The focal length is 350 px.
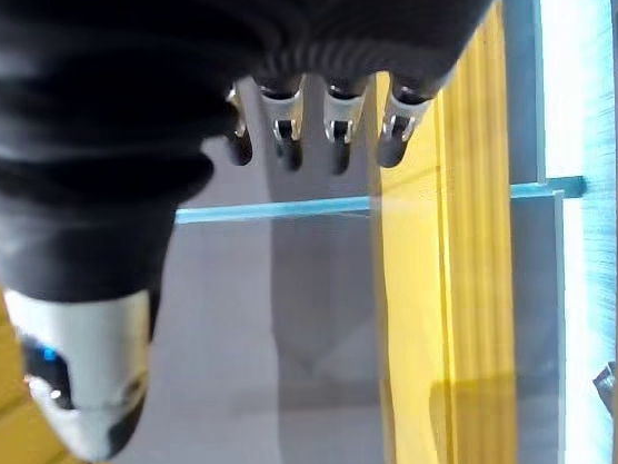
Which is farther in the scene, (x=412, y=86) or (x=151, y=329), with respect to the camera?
(x=412, y=86)

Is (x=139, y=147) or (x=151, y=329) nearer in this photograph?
(x=139, y=147)

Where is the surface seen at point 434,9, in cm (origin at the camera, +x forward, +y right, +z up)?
(7.8, 2.7, 4.8)

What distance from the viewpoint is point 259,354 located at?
84.9cm

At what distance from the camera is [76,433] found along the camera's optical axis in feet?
0.263

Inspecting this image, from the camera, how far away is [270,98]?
150 mm

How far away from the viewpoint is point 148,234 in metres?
0.068

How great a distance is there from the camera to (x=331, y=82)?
0.155 metres

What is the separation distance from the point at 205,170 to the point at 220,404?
0.910 meters

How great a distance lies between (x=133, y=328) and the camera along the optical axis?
0.241 ft

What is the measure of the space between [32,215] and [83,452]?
0.212 ft

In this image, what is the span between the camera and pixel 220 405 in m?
0.851

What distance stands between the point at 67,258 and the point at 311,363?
0.860m

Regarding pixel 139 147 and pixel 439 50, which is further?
pixel 439 50

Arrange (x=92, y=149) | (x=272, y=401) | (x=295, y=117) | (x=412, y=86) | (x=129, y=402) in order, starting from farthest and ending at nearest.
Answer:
1. (x=272, y=401)
2. (x=295, y=117)
3. (x=412, y=86)
4. (x=129, y=402)
5. (x=92, y=149)

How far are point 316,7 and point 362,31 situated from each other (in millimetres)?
15

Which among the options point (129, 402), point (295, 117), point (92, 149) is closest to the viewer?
point (92, 149)

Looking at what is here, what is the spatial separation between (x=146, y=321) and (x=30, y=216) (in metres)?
0.032

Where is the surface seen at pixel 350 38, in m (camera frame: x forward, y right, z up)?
(0.084, 0.010, 0.045)

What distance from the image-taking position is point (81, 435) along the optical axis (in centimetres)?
8.1

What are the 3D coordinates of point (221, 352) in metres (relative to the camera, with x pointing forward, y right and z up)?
(0.843, -0.212, -0.292)

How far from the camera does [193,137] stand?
0.226 feet

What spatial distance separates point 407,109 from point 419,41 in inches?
2.16
